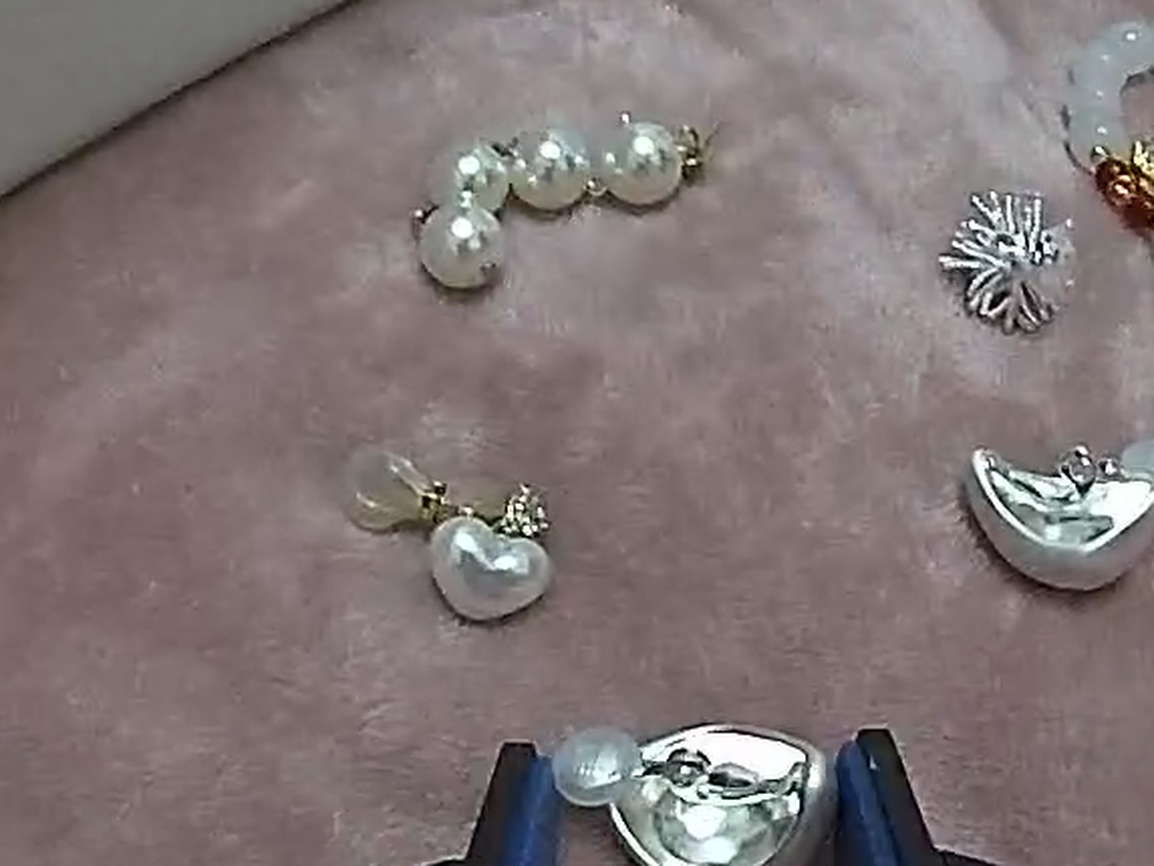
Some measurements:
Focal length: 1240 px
The side of the image the silver heart earring at (722, 834) must move toward to reach the pearl heart earring at (476, 542) is the left.
The pearl cluster earring at (556, 190) lies, in relation to the silver flower brooch, on the left side of it in the image.
Looking at the image, the silver heart earring at (722, 834) is positioned relative to the pearl cluster earring at (556, 190) in this vertical direction: down.
The answer for where the silver flower brooch is vertically in the image relative to the silver heart earring at (722, 834) is up.
Looking at the image, the pearl heart earring at (476, 542) is positioned relative to the silver heart earring at (722, 834) in this vertical direction: up.
